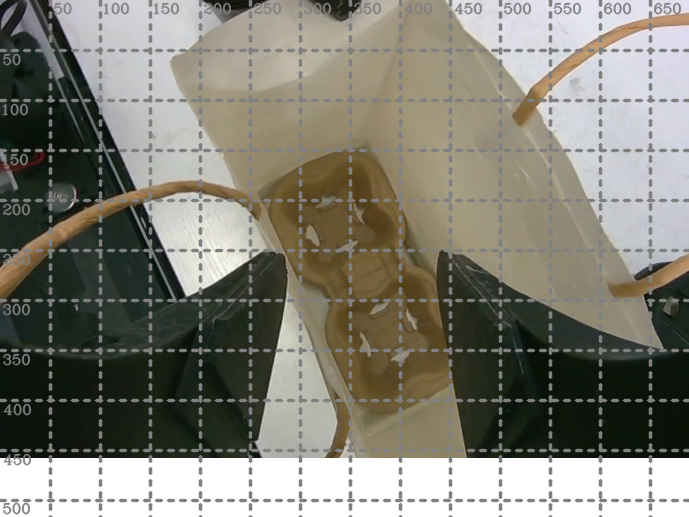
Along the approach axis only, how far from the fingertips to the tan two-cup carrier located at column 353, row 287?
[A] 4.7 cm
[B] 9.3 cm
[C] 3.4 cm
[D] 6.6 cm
B
